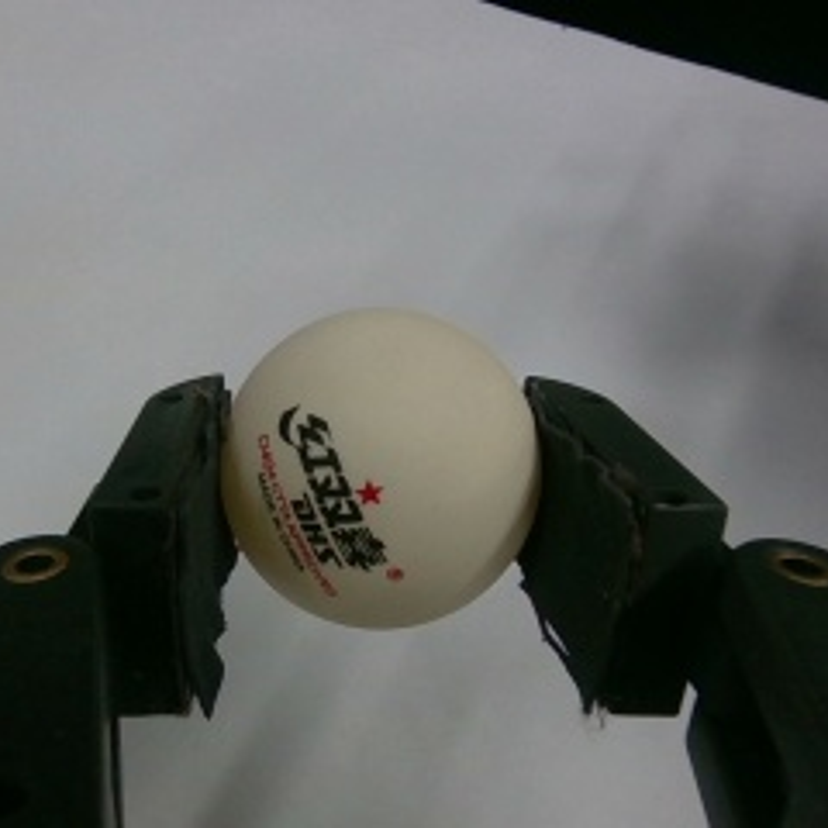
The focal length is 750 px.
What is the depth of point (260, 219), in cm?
25.9
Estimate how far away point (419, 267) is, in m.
0.248
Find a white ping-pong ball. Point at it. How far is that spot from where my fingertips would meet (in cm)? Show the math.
Where the fingertips would meet: pixel (367, 465), depth ≈ 11.4 cm
White ping-pong ball: pixel (377, 467), depth ≈ 7.0 cm
Ahead = object depth - fingertip depth = 7.0 - 11.4 = -4.4 cm
Right of the fingertips ≈ -0.3 cm
Down from the fingertips ≈ -0.3 cm
Total distance = √(ahead² + right² + down²) = √((-4.4)² + (-0.3)² + (-0.3)²) = 4.4 cm
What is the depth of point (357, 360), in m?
0.074
